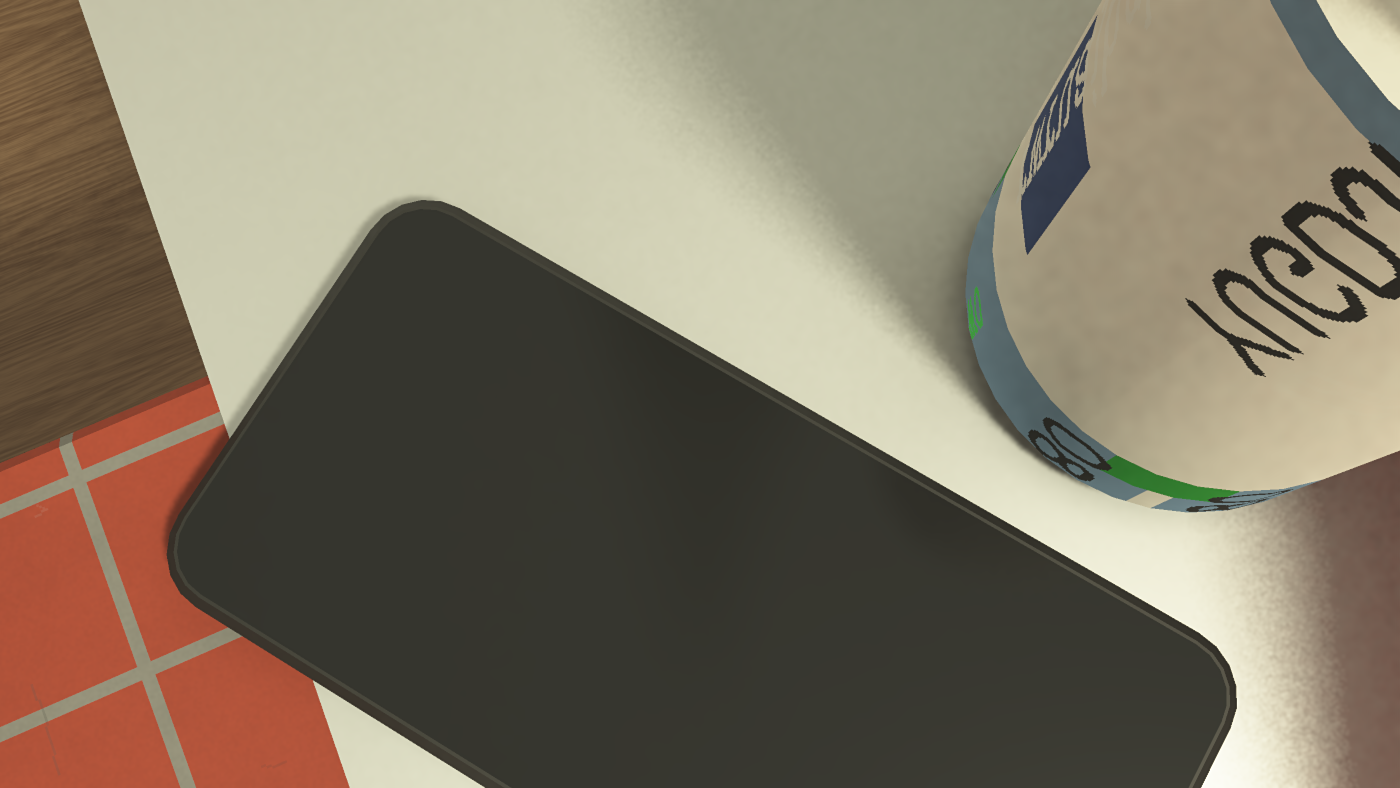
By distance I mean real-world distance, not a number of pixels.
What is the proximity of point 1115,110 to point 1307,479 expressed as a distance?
0.218 feet

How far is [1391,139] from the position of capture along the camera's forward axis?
0.100 m

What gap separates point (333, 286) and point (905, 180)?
8.8 centimetres

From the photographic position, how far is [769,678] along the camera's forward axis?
0.199 m

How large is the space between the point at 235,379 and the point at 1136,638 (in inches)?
5.34

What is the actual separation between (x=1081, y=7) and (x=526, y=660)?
0.436ft

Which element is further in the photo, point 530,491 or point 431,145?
point 431,145

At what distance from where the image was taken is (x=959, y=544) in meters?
0.203

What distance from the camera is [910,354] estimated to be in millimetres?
218

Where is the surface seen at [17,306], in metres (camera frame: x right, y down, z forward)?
(-0.409, -0.052, 0.868)

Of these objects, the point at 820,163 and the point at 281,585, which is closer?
the point at 281,585

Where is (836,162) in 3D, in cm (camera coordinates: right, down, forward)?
(2.1, -3.6, 22.4)

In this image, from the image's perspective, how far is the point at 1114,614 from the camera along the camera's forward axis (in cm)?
20.1

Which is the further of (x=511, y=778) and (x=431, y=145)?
(x=431, y=145)

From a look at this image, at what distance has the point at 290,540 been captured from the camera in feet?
0.666

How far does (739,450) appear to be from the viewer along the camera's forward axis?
206 millimetres

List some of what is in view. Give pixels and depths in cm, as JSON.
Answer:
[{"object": "phone", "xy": [652, 559], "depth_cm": 20.3}]

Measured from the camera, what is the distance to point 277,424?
0.678 feet
